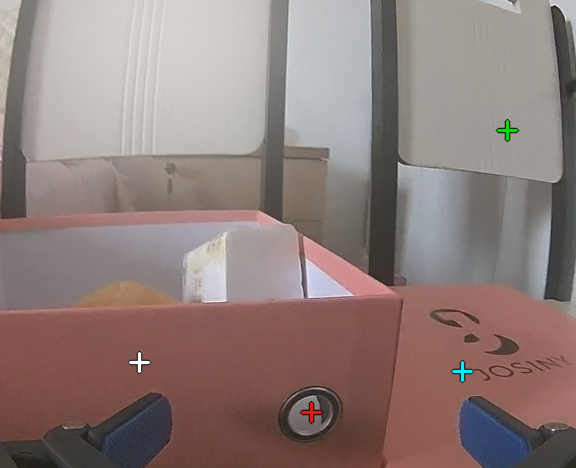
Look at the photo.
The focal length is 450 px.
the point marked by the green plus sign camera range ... 57 cm.
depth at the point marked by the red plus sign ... 18 cm.
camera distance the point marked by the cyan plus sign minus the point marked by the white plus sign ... 14 cm.
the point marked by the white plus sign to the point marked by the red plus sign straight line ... 7 cm.
